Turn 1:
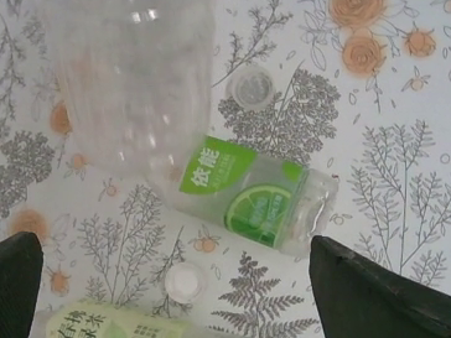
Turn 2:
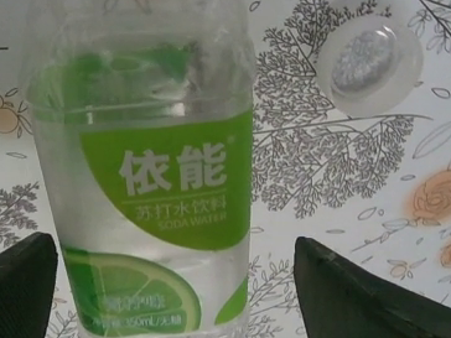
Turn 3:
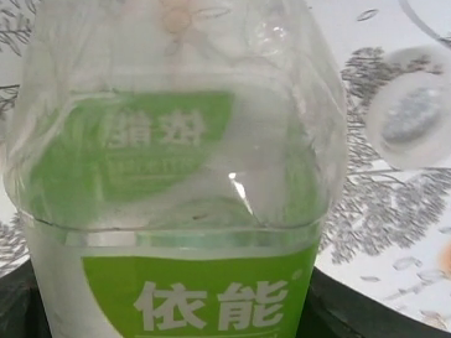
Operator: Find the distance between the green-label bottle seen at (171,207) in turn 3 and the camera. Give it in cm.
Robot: That's 7.6 centimeters.
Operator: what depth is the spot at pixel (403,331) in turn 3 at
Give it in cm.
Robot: Depth: 8.2 centimeters.
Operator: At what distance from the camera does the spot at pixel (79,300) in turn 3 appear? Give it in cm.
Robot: Somewhere near 8.3 centimeters.
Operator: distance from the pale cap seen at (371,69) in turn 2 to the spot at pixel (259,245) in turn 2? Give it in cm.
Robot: About 8.5 centimeters, straight-line.
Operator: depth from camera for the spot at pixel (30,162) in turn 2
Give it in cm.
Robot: It's about 16.9 centimeters away.
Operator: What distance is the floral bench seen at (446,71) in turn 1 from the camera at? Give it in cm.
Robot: I'd say 35.8 centimeters.
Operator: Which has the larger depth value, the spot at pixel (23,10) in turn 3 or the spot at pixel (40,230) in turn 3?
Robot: The farther one is the spot at pixel (23,10) in turn 3.
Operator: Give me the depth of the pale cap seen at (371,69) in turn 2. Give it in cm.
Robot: It's roughly 18.0 centimeters from the lens.
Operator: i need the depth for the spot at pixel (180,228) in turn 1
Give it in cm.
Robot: Around 38.2 centimeters.
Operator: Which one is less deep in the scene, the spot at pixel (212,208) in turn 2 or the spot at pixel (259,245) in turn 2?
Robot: The spot at pixel (212,208) in turn 2 is closer.
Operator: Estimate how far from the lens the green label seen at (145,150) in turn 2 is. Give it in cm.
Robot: Approximately 11.3 centimeters.
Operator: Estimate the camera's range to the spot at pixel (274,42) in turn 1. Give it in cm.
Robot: I'd say 38.7 centimeters.
